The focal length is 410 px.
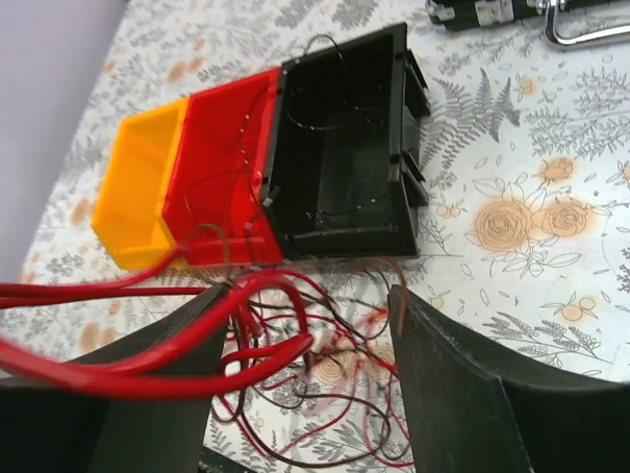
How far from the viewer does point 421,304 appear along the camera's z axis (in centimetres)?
11.9

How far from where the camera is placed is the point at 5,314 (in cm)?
65.5

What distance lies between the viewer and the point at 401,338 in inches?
5.03

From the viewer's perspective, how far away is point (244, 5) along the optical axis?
59.4 cm

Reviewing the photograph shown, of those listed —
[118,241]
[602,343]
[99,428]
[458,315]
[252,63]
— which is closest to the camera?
[99,428]

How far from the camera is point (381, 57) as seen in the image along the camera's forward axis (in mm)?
342

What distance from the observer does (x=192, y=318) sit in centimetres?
10.7

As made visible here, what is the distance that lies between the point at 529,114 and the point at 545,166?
49 millimetres

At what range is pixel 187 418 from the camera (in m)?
0.099

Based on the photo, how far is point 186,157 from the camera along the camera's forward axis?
421 millimetres

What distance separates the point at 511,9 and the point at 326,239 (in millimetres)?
248

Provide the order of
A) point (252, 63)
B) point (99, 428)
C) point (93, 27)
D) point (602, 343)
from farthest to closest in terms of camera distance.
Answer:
point (93, 27) > point (252, 63) > point (602, 343) > point (99, 428)

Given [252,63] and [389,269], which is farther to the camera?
[252,63]

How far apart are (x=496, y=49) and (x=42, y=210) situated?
2.549 feet

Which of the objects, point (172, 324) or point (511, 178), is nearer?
point (172, 324)

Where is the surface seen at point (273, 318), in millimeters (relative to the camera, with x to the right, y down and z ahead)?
(-39, 77, 386)

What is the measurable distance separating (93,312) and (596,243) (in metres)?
0.558

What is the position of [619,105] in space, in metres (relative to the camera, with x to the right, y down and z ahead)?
(0.221, -0.095, 0.298)

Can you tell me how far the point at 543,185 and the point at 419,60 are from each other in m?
0.179

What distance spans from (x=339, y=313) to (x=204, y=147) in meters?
0.232

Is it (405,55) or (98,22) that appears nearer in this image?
(405,55)

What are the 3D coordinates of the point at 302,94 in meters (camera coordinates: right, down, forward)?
(-0.012, -0.132, 0.382)

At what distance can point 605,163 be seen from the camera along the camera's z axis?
290 mm
